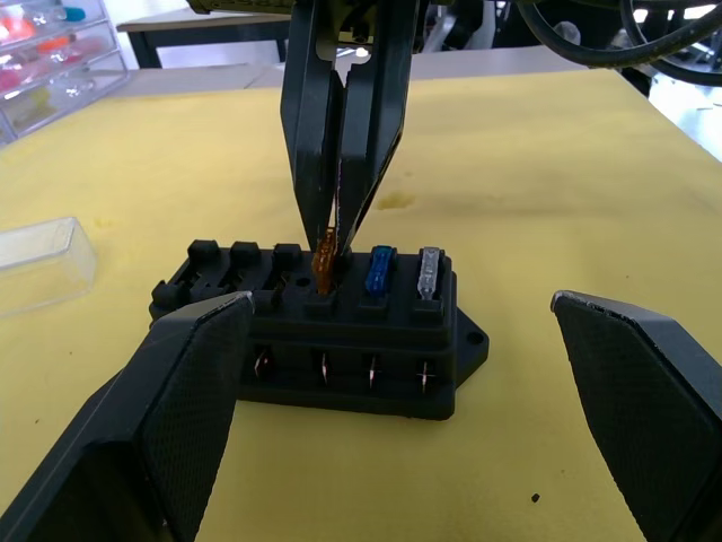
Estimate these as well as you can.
[INFO] point (417,479) distance from viewpoint (m): 0.112
[INFO] point (503,210) camera distance (m): 0.213
[INFO] viewer distance to point (464,453) (m): 0.116
[INFO] spatial distance point (310,150) to point (464,453) (m): 0.091
